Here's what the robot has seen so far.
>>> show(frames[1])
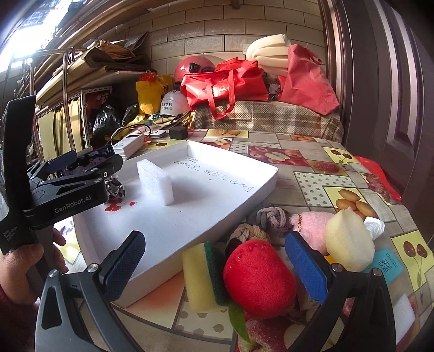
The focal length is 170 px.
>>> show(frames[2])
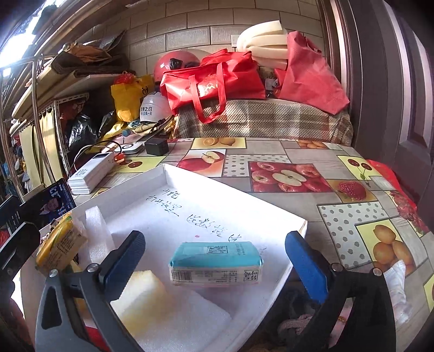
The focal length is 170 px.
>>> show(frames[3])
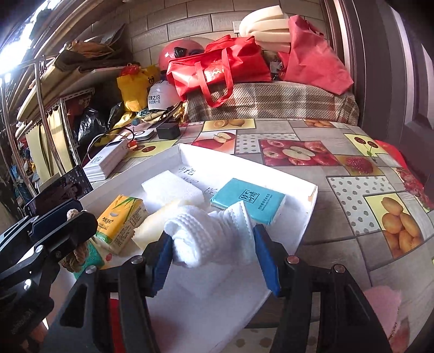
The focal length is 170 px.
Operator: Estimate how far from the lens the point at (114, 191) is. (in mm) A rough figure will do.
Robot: roughly 228mm
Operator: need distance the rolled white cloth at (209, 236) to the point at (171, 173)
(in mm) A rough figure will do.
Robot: roughly 173mm
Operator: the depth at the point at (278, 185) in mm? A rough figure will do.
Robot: roughly 192mm
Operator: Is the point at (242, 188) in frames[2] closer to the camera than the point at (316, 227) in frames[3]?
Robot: no
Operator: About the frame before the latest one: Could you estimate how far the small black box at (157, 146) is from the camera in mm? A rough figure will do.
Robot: roughly 426mm
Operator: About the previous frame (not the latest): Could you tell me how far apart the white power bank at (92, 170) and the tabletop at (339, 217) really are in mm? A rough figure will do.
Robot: roughly 482mm
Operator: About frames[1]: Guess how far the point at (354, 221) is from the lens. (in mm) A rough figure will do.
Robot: roughly 122mm
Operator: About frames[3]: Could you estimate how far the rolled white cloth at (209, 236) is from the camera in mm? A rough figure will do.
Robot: roughly 93mm
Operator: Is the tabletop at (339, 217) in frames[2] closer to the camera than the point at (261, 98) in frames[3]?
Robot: yes
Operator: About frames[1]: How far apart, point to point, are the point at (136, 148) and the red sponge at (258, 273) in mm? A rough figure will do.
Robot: roughly 501mm
